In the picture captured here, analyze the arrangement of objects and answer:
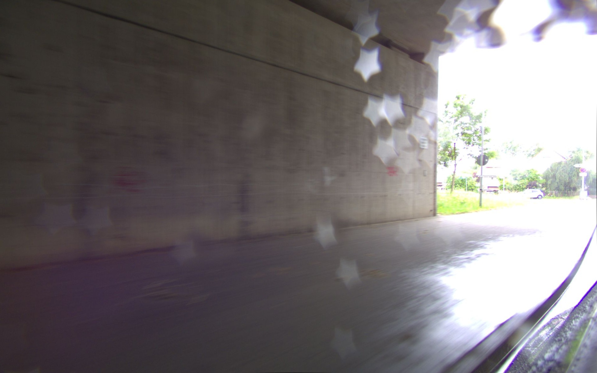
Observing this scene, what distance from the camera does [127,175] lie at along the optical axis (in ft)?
17.3

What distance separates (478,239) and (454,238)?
608 mm

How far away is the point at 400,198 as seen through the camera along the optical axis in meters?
10.6

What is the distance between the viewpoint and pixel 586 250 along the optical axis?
649 centimetres

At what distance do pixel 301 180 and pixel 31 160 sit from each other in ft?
17.0

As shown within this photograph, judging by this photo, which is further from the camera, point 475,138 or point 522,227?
point 475,138

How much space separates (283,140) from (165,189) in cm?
293

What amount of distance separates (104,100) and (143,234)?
224 cm

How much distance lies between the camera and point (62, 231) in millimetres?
4717

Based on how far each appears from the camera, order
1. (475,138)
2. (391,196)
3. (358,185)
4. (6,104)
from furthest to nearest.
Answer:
(475,138)
(391,196)
(358,185)
(6,104)

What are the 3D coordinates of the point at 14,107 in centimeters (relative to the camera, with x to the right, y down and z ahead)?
(-395, -102, 434)

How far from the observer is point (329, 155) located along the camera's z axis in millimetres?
8397

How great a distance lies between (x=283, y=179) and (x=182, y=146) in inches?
97.5

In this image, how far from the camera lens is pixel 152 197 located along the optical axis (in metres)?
5.54

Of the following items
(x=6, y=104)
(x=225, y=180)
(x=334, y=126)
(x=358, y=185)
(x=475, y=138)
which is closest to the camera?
(x=6, y=104)

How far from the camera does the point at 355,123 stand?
9.07m

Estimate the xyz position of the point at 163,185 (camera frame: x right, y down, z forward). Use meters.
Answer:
(-2.40, 0.04, 5.66)

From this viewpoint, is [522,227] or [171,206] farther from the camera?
[522,227]

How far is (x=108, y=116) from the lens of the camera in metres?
5.06

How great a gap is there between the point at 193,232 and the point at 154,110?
90.3 inches

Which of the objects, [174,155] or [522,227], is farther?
[522,227]

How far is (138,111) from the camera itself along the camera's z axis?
5.35 metres

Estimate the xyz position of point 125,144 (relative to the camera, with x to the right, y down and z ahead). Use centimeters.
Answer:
(-287, -63, 525)
